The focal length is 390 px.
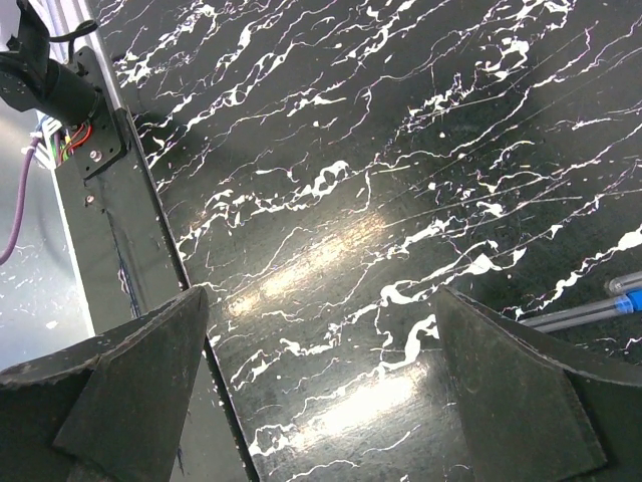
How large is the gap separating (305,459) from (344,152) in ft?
0.91

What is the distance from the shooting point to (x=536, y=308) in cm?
29.8

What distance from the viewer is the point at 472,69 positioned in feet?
1.17

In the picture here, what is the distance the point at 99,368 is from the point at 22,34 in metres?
0.46

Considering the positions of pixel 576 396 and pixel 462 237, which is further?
pixel 462 237

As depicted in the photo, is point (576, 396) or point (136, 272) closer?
point (576, 396)

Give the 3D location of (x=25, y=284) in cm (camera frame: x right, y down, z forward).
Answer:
(-37.5, 4.9, 48.6)

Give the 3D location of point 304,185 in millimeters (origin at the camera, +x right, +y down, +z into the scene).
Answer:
(-20, -59, 389)

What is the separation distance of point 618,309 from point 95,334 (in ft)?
1.60

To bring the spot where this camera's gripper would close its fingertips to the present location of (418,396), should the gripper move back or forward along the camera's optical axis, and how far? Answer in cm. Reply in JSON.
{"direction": "forward", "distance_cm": 16.3}

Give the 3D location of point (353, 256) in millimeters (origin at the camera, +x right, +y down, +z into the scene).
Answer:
(26, 10, 356)

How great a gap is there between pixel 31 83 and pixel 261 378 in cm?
39.6

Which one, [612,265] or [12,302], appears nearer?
[612,265]

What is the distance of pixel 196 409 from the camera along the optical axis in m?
0.37

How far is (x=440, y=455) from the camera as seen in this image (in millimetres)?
298

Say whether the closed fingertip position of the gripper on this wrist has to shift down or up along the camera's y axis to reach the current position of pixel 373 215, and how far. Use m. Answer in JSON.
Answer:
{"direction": "up", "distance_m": 0.047}

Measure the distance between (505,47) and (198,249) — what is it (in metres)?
0.35

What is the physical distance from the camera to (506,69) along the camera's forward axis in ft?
1.14

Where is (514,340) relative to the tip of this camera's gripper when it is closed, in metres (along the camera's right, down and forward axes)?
(0.046, 0.003, -0.057)

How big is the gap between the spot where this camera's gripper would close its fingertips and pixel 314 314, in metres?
0.21

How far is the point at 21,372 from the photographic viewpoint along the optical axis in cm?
7.3

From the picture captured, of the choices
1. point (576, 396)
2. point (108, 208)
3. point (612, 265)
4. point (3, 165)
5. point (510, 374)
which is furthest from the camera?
point (3, 165)

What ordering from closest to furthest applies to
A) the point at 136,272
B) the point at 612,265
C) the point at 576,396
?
1. the point at 576,396
2. the point at 612,265
3. the point at 136,272

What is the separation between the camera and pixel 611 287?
11.05 inches

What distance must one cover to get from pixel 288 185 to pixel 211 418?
0.23 m

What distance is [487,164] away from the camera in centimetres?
33.4

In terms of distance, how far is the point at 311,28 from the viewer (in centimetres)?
42.9
